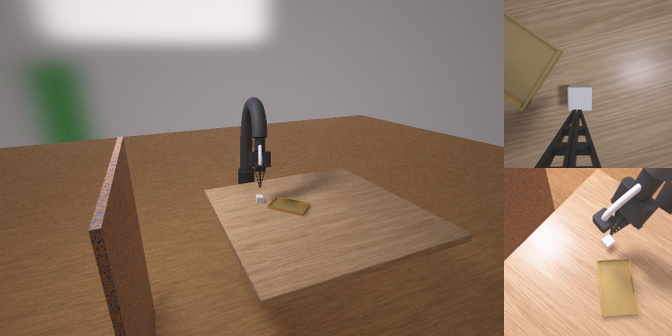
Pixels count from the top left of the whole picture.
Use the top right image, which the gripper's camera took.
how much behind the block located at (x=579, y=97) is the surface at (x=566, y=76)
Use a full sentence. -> The range offset of the surface at (x=566, y=76) beyond the block located at (x=579, y=97) is 1.0 inches.
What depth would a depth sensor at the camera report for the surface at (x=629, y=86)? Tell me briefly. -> The surface at (x=629, y=86) is at a depth of 6.5 inches.
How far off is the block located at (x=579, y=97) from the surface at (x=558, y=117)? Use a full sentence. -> In the real scene, the surface at (x=558, y=117) and the block located at (x=579, y=97) are separated by 2.3 inches, point to point.
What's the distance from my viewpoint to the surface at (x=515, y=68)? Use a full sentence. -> In this image, the depth of the surface at (x=515, y=68) is roughly 5.9 inches.
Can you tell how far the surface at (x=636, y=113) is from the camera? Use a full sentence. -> Seen from the camera, the surface at (x=636, y=113) lies at a depth of 6.7 inches.
